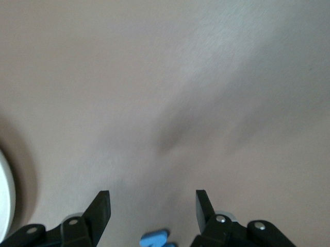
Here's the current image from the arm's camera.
what is distance of the blue letter seen at (155, 238) to the camera
Report lengths in cm.
22.4
What depth does the camera see the point at (179, 233) at (cm)?
23.0
Is the point at (264, 232) more distant from the camera than 7 cm?
yes
